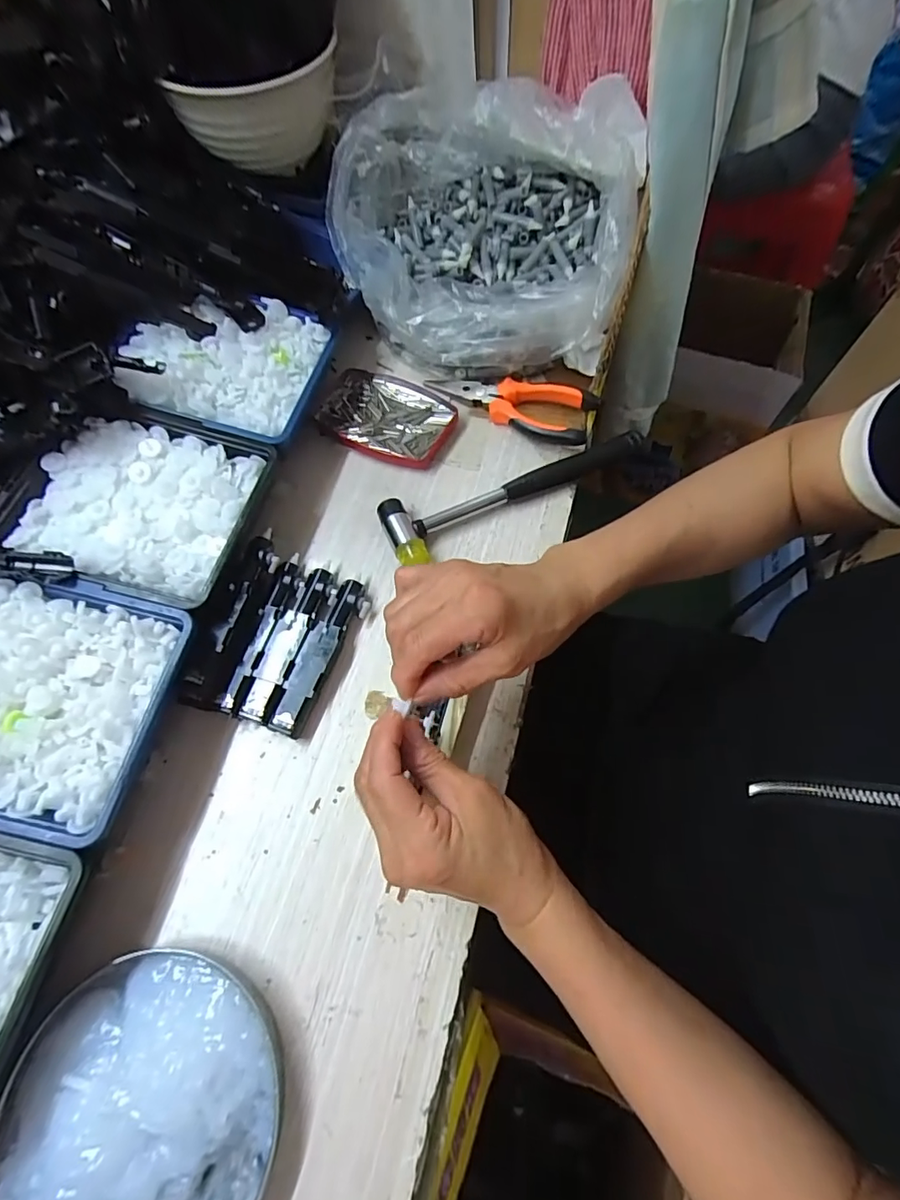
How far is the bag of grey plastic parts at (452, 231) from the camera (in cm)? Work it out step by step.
Edge pixels: (325, 217), (638, 217)
Physical size across the view ≈ 28.6 cm
Size in the image = 638 - 325 = 313 px
Focal length ≈ 510 px
Distance from the camera = focal length * physical size / size in the image = 510 * 28.6 / 313 = 46.6 cm
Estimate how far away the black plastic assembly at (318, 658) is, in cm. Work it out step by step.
Edge pixels: (358, 583), (277, 732)
Physical size across the view ≈ 12.3 cm
Size in the image = sqrt((358 - 277)^2 + (732 - 583)^2) = 170 px
Distance from the camera = focal length * physical size / size in the image = 510 * 12.3 / 170 = 36.9 cm
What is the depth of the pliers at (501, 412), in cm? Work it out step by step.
Edge pixels: (425, 382), (586, 430)
Physical size across the view ≈ 15.0 cm
Size in the image = sqrt((586 - 425)^2 + (430 - 382)^2) = 168 px
Distance from the camera = focal length * physical size / size in the image = 510 * 15.0 / 168 = 45.5 cm
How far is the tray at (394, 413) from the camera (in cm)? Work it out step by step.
Edge pixels: (326, 397), (447, 440)
Physical size across the view ≈ 11.8 cm
Size in the image = sqrt((447 - 326)^2 + (440 - 397)^2) = 128 px
Distance from the camera = focal length * physical size / size in the image = 510 * 11.8 / 128 = 47.0 cm
